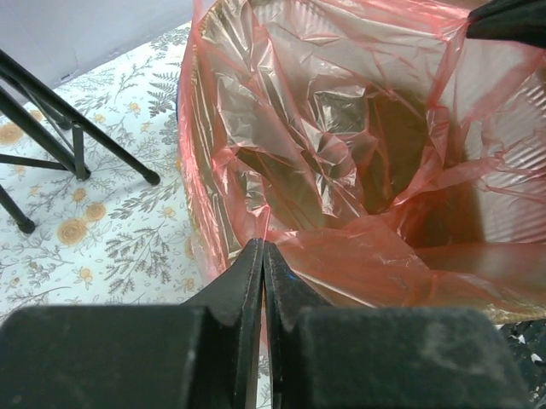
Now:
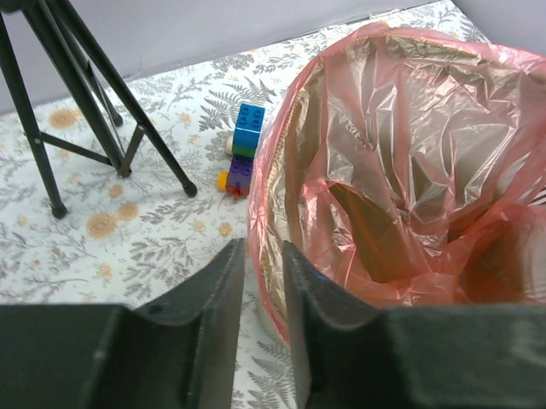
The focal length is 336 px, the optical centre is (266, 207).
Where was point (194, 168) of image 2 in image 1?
[152, 155]
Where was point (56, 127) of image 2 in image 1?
[6, 143]
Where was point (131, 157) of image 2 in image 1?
[82, 158]
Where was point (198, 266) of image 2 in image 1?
[175, 251]
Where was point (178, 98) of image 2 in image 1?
[123, 88]
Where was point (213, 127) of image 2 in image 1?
[164, 110]
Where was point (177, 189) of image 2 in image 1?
[139, 180]
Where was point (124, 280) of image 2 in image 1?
[106, 279]
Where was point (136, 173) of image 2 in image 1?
[96, 172]
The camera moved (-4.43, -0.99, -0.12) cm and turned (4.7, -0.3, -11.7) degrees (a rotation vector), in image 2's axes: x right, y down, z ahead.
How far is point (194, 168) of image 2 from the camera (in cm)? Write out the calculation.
In image 1: (152, 155)
Lens distortion: small
Corrected for the turn = (152, 155) rotated by (-4.7, 0.3, 11.7) degrees = (165, 161)
Disparity in x = 165 - 194 = -29 px
Pixels from centre = 165 - 266 = -101 px
Depth = (focal length * move right - pixels from centre * move ahead) / disparity = (336 * (-4.43) - (-101) * (-0.12)) / (-29) = (-1488.48 - 12.12) / (-29) = -1500.6 / (-29) = 51.7 cm
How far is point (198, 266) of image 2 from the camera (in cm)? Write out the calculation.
In image 1: (175, 251)
Lens distortion: small
Corrected for the turn = (175, 251) rotated by (-4.7, 0.3, 11.7) degrees = (166, 260)
Disparity in x = 166 - 198 = -32 px
Pixels from centre = 166 - 266 = -100 px
Depth = (focal length * move right - pixels from centre * move ahead) / disparity = (336 * (-4.43) - (-100) * (-0.12)) / (-32) = (-1488.48 - 12) / (-32) = -1500.48 / (-32) = 46.9 cm
